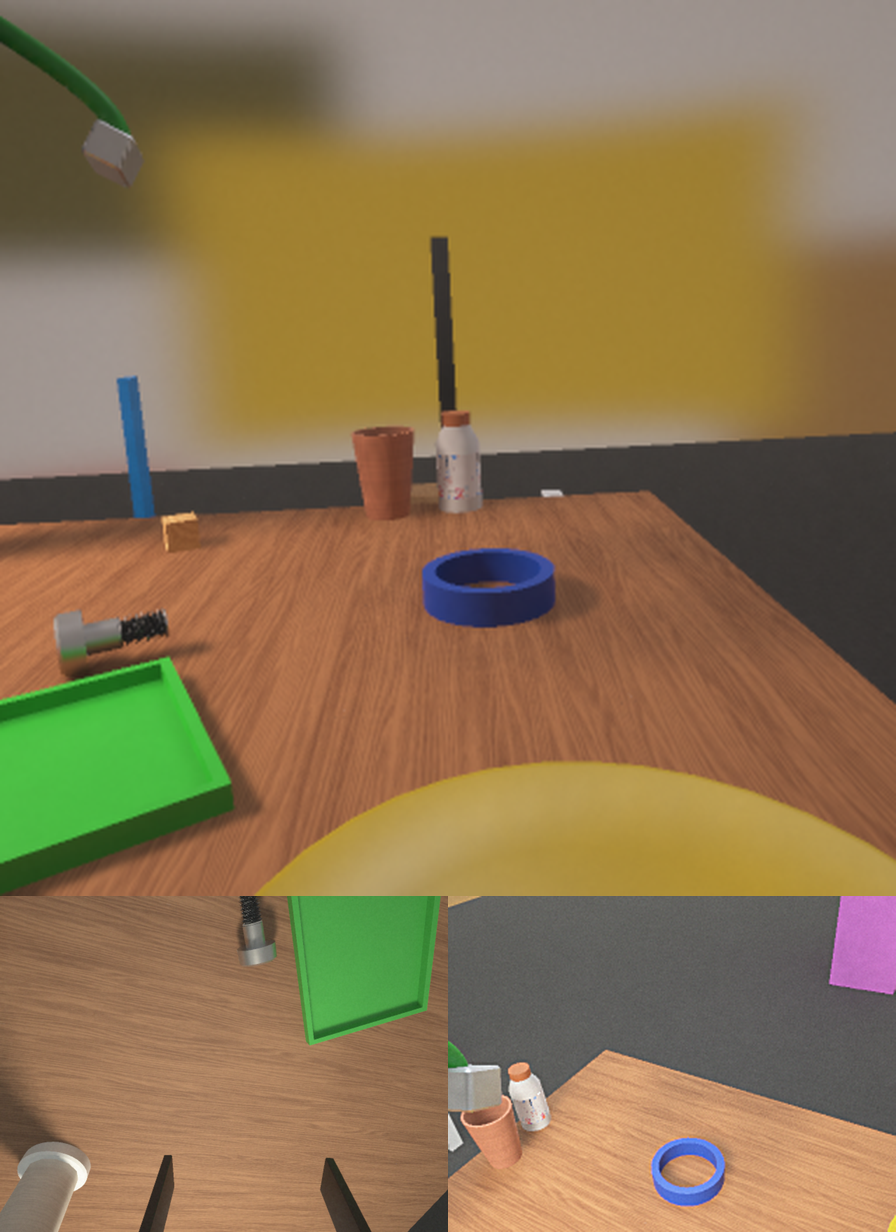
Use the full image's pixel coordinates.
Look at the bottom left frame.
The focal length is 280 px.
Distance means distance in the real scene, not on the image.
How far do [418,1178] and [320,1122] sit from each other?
0.942 ft

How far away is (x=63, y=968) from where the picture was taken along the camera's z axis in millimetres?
277

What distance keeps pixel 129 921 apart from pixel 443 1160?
645mm

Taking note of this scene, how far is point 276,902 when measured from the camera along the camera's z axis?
0.890 ft

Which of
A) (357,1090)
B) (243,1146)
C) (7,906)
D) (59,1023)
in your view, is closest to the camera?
(7,906)

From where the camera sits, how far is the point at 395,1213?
59.5 cm

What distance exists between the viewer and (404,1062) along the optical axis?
15.36 inches

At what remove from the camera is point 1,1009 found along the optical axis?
0.951 feet

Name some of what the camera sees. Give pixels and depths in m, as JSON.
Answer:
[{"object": "tray", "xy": [361, 960], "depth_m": 0.307}, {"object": "bolt", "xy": [254, 936], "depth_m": 0.257}]

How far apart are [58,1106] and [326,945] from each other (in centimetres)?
37.5

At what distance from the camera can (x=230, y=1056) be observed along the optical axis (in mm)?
351

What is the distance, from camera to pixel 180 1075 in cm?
35.6

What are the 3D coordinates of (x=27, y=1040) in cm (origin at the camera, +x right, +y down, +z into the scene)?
(-22.0, -2.6, 30.9)

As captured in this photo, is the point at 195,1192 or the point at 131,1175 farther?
the point at 195,1192

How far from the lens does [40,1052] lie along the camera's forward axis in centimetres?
31.8

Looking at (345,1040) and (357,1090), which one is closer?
(345,1040)

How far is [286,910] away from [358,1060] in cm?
21.8

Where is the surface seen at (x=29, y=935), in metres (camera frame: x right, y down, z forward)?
(-0.183, -0.121, 0.260)
